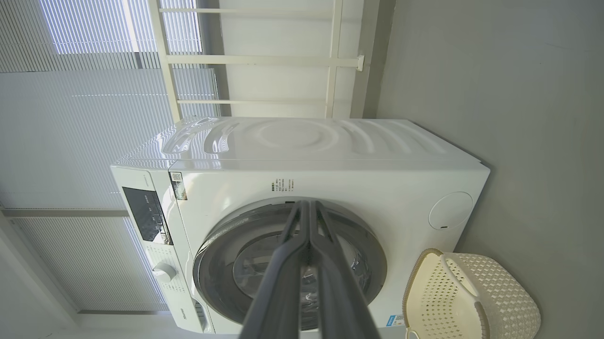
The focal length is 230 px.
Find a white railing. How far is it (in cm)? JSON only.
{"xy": [330, 61], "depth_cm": 104.0}
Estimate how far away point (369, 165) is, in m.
0.471
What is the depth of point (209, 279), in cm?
52.3
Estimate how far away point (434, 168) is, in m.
0.465
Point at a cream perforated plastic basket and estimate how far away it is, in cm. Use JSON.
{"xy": [487, 316], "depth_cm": 34.8}
